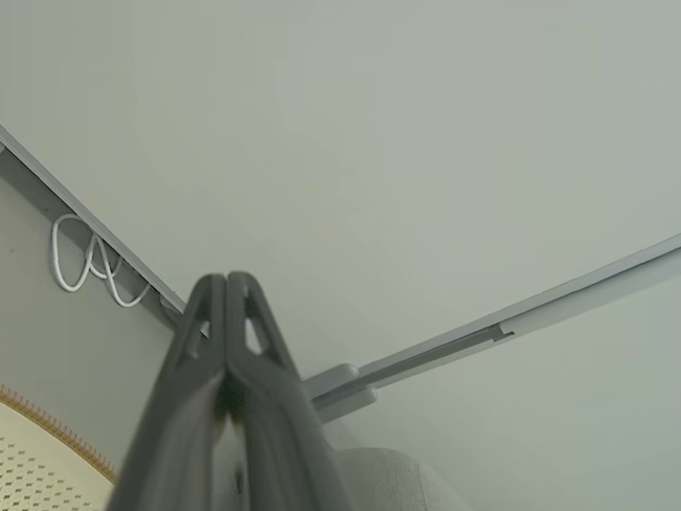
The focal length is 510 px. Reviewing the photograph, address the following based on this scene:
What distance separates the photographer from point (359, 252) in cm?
81.3

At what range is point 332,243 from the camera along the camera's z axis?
0.80 meters

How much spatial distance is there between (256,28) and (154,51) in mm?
131

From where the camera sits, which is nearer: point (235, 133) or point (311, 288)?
point (235, 133)

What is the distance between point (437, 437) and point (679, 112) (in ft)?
2.31

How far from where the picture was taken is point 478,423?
106.8 cm

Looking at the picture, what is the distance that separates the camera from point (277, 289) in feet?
2.76

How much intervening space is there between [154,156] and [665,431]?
3.528 ft

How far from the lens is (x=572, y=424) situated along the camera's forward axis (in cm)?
107.5

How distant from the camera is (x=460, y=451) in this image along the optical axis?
1122 mm

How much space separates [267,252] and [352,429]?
0.48 meters

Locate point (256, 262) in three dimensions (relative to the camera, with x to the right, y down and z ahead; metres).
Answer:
(-0.132, 0.011, 0.804)

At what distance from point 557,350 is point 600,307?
105mm

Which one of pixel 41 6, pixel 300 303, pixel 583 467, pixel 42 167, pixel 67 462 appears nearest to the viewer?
pixel 67 462

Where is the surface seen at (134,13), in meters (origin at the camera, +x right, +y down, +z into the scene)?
(-0.245, -0.294, 0.575)

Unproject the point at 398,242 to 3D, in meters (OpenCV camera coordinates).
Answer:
(0.085, -0.020, 0.807)

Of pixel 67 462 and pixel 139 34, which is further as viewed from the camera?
pixel 139 34

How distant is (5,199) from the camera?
67.8cm

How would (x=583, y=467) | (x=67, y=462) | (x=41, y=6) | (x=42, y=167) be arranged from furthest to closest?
(x=583, y=467) → (x=42, y=167) → (x=41, y=6) → (x=67, y=462)

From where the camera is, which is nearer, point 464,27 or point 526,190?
point 464,27

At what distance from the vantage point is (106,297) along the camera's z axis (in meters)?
0.78

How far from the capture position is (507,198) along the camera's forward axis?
779mm

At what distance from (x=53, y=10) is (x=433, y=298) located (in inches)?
27.32
